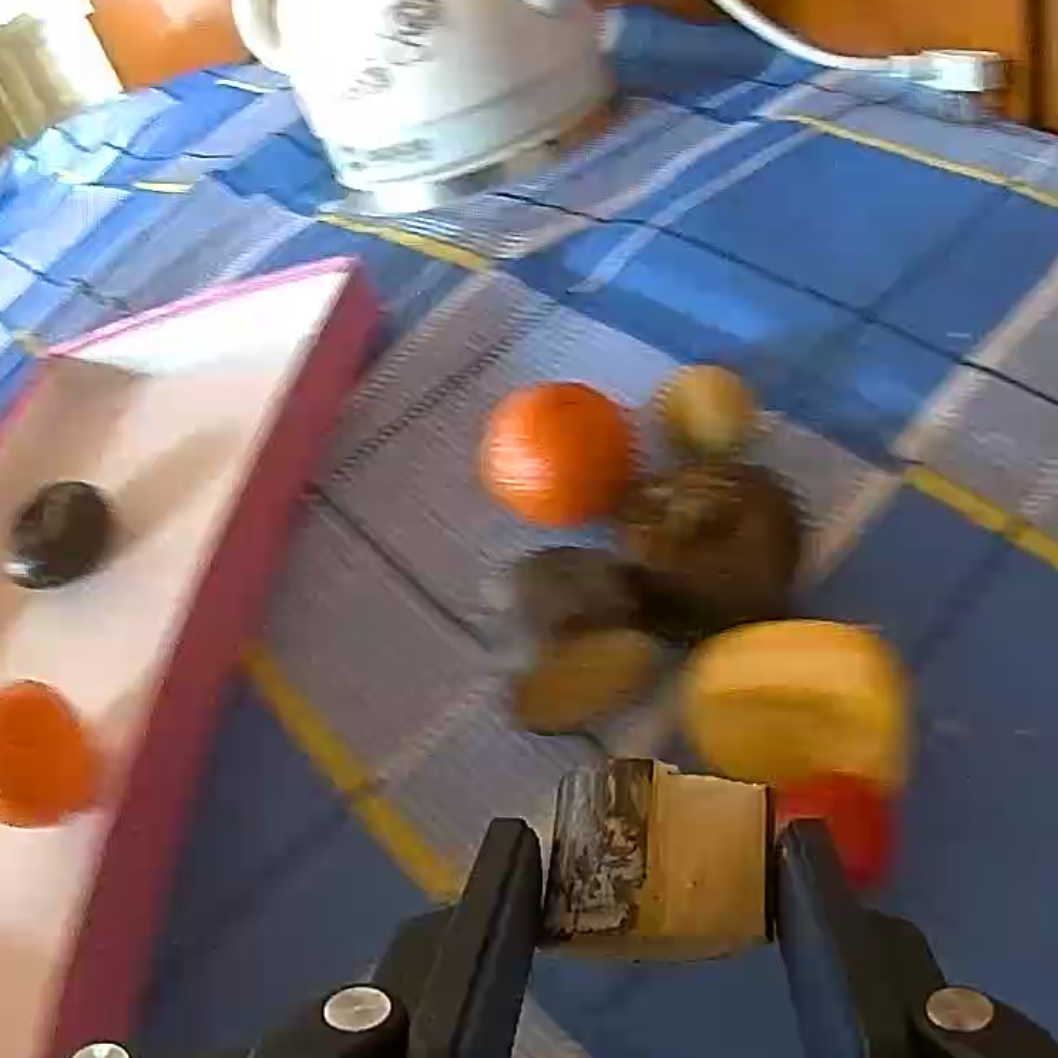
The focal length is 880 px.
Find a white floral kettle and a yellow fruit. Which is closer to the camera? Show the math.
White floral kettle: pixel (432, 29), depth ≈ 30.0 cm
Yellow fruit: pixel (781, 704), depth ≈ 17.2 cm
Comparison: 17.2 < 30.0
Closer to the camera: yellow fruit
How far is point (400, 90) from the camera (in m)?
0.319
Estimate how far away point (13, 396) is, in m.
0.350
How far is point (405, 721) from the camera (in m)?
0.209
